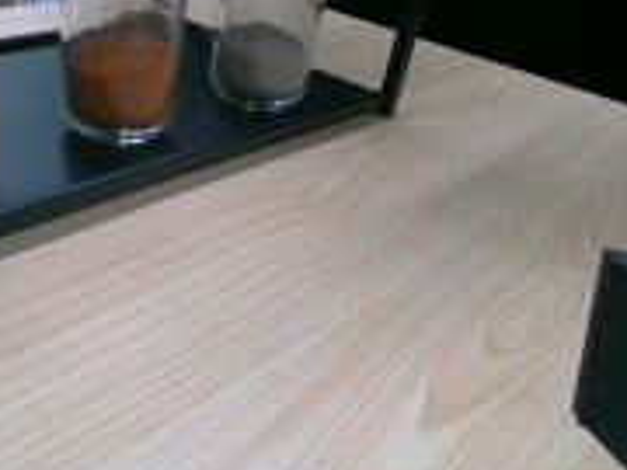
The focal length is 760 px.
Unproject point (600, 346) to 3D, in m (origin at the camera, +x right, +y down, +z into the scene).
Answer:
(0.036, 0.014, 0.107)

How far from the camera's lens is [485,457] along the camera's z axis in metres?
0.300

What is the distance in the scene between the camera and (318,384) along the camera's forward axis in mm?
312

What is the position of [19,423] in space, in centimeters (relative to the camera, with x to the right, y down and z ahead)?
(-10.3, 6.6, 25.1)

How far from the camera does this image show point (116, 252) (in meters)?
0.362

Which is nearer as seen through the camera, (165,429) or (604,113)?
(165,429)

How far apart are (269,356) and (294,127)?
244 mm

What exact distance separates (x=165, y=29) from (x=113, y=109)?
0.056 metres

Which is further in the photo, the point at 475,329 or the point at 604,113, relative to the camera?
the point at 604,113

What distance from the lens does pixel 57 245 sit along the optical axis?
35.6 cm

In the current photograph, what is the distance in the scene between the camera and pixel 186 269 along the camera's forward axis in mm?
364

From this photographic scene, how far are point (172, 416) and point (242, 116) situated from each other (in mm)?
302

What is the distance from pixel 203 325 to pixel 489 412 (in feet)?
0.395

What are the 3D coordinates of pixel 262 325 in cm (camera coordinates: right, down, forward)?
(-2.3, 4.0, 33.9)

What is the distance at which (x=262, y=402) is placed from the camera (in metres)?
0.295

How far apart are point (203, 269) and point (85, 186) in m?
0.080

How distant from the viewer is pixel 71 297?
12.66 inches

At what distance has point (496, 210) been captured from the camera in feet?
1.657

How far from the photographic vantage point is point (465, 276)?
1.378 feet

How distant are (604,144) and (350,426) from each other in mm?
450

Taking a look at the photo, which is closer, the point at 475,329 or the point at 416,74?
the point at 475,329

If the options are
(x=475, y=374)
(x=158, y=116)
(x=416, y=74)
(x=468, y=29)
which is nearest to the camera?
(x=475, y=374)

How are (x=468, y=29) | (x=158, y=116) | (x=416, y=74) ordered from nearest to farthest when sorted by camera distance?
(x=158, y=116) < (x=416, y=74) < (x=468, y=29)
